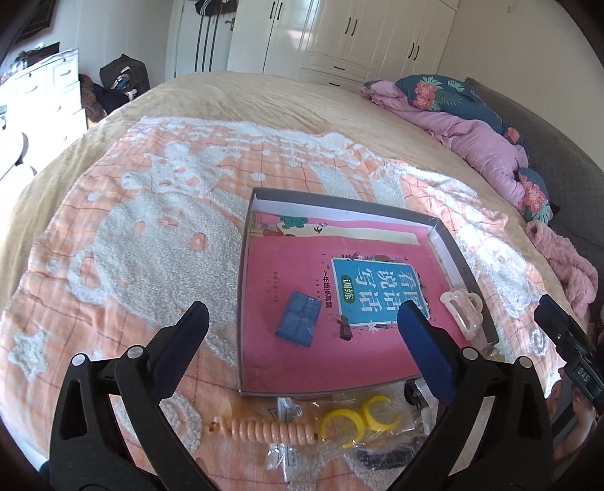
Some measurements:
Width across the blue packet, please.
Around 2.9 cm
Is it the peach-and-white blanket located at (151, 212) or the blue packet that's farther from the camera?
The peach-and-white blanket
